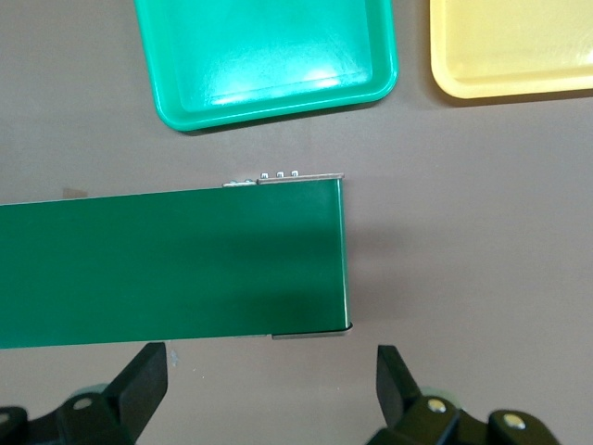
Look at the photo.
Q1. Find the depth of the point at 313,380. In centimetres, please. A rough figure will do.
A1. 44 centimetres

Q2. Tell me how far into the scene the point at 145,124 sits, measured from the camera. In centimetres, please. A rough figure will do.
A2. 40 centimetres

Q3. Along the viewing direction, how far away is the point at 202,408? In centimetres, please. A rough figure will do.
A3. 45 centimetres

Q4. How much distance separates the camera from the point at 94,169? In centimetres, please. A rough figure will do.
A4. 41 centimetres

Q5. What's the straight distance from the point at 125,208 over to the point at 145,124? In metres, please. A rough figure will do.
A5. 0.11 metres

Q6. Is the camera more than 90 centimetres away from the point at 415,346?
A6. no

